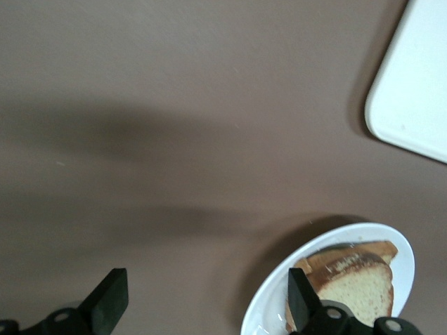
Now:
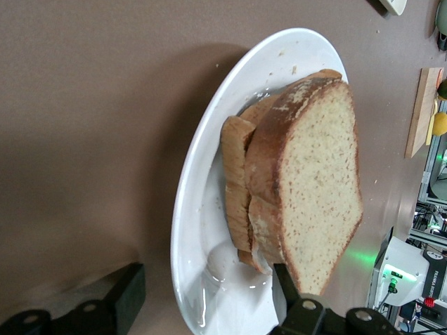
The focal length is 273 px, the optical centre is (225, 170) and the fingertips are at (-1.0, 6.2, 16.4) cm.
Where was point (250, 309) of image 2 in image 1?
out of view
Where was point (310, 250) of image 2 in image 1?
out of view
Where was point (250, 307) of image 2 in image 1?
out of view
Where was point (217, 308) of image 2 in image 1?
out of view
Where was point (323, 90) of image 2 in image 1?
[360, 268]
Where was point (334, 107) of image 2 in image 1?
[369, 277]
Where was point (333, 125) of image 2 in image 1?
[366, 286]
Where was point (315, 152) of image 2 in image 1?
[343, 298]
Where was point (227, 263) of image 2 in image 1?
[276, 326]
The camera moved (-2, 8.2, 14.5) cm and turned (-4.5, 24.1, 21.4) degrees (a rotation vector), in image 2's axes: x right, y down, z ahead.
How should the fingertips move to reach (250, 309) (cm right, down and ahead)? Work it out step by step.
Match in image 1: out of view, so can't triangulate
Depth: about 21.7 cm
Right of the camera = (x - centre x) * depth / focal length = (250 - 225) * 21.7 / 273 = 2.0 cm
Down from the camera = (y - centre y) * depth / focal length = (309 - 170) * 21.7 / 273 = 11.0 cm
Offset = (right, down, depth) - fingertips = (2.0, 11.0, 21.7) - (-1.0, 6.2, 16.4) = (3.0, 4.8, 5.3) cm
Is that point where the fingertips would close? no
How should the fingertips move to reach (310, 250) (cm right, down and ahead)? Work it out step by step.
Match in image 1: out of view, so can't triangulate
Depth: about 16.8 cm
Right of the camera = (x - centre x) * depth / focal length = (310 - 225) * 16.8 / 273 = 5.2 cm
Down from the camera = (y - centre y) * depth / focal length = (250 - 170) * 16.8 / 273 = 4.9 cm
Offset = (right, down, depth) - fingertips = (5.2, 4.9, 16.8) - (-1.0, 6.2, 16.4) = (6.2, -1.3, 0.4) cm
Is that point where the fingertips would close? no
